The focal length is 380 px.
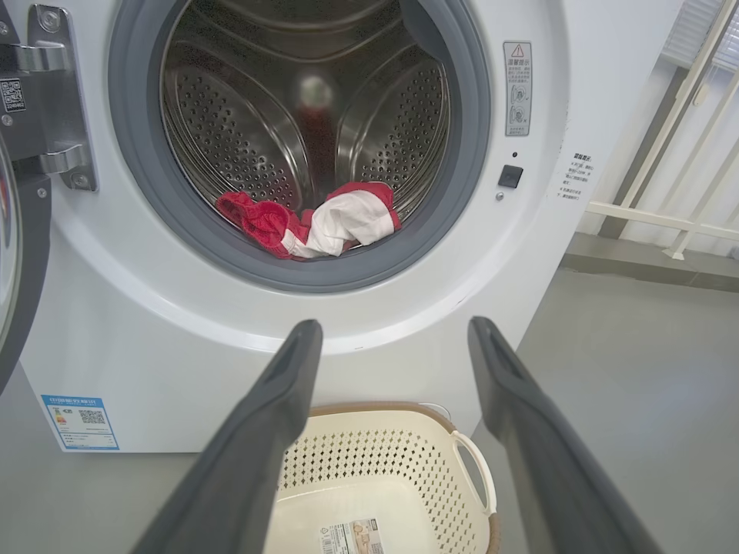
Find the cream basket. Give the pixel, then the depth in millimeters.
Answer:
[378,462], 533 millimeters

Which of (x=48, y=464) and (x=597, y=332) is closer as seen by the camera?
(x=48, y=464)

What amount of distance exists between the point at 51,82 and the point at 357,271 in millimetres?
294

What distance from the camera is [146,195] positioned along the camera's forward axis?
1.120 ft

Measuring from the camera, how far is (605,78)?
320mm

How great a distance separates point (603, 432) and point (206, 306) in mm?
780

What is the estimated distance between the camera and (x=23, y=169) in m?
0.263

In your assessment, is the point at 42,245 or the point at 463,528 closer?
the point at 42,245

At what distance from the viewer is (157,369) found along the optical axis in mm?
422

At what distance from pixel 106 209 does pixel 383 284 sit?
270mm

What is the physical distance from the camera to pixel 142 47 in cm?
29.2

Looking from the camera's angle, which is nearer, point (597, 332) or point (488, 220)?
point (488, 220)

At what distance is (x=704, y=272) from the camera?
4.908 ft

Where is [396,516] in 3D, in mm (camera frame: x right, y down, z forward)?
(36, 334, 501)

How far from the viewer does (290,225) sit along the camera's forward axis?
0.439 metres

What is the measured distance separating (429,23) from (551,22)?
3.93 inches

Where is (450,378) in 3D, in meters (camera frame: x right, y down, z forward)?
(0.109, 0.137, 0.497)

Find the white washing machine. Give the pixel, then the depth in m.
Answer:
[155,362], 0.417 m

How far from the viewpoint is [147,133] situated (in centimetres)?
32.2
